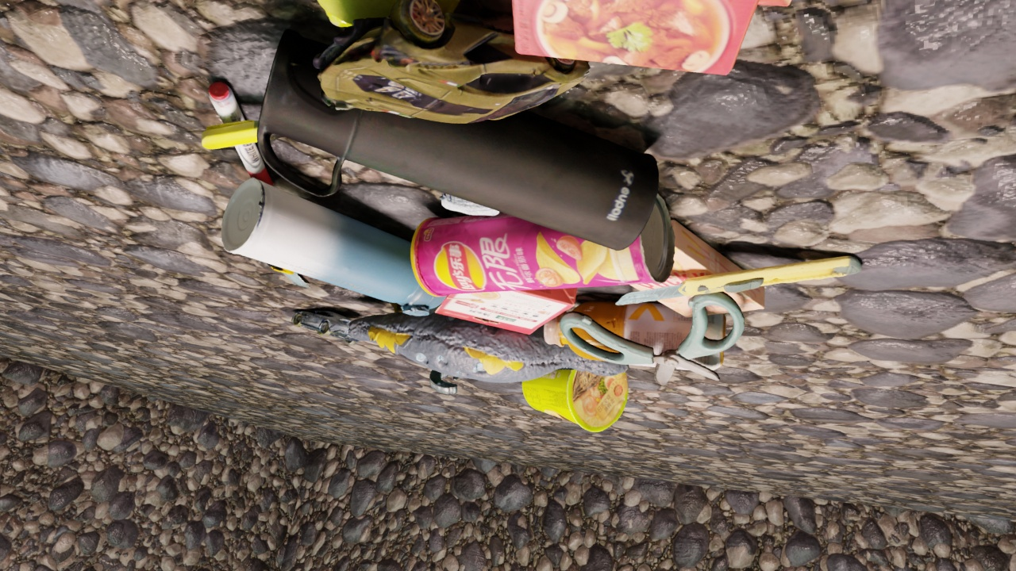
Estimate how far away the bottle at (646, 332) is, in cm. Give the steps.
Opposite edges: (545, 324), (723, 337)
Physical size across the view ≈ 19.1 cm
Apparent size = √((723 − 545)² + (337 − 324)²) = 178 px
Focal length ≈ 730 px
Depth = focal length × physical size / apparent size = 730 × 19.1 / 178 = 78.3 cm
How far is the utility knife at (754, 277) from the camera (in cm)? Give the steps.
Opposite edges: (619, 299), (861, 263)
Physical size across the view ≈ 20.6 cm
Apparent size = √((861 − 619)² + (299 − 263)²) = 245 px
Depth = focal length × physical size / apparent size = 730 × 20.6 / 245 = 61.4 cm
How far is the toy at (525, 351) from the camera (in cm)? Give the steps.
Opposite edges: (349, 321), (614, 374)
Physical size across the view ≈ 32.3 cm
Apparent size = √((614 − 349)² + (374 − 321)²) = 270 px
Depth = focal length × physical size / apparent size = 730 × 32.3 / 270 = 87.3 cm
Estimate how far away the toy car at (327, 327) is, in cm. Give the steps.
Opposite edges: (293, 323), (354, 340)
Physical size across the view ≈ 9.0 cm
Apparent size = √((354 − 293)² + (340 − 323)²) = 63 px
Depth = focal length × physical size / apparent size = 730 × 9.0 / 63 = 104.3 cm
